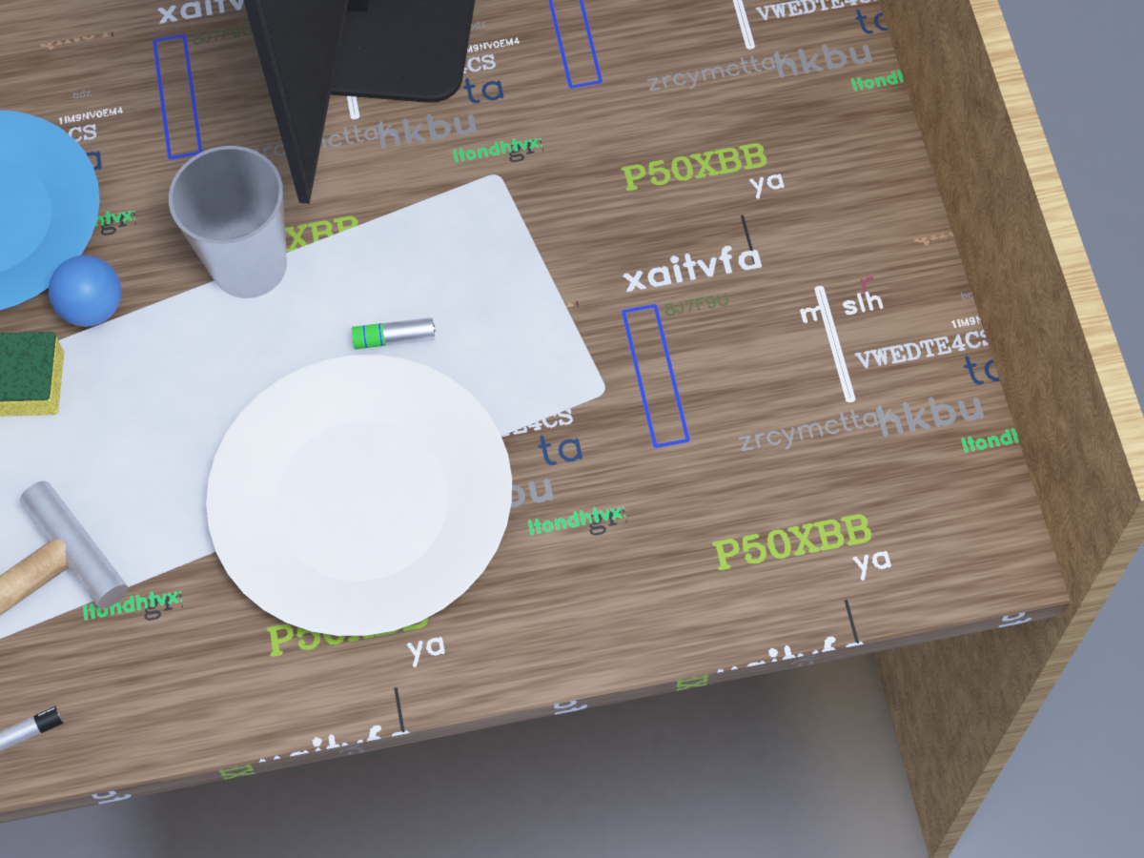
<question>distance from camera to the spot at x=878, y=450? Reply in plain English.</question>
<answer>I'd say 1.59 m.</answer>
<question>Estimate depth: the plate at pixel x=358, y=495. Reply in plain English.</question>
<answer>1.58 m.</answer>
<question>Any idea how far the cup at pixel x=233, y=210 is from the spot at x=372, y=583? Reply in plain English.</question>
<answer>~0.34 m</answer>
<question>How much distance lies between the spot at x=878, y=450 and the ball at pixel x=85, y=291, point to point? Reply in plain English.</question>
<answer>~0.63 m</answer>
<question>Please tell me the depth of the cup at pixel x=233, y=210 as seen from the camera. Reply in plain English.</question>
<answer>Roughly 1.65 m.</answer>
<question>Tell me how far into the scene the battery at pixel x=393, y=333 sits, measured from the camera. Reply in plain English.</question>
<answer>Approximately 1.62 m.</answer>
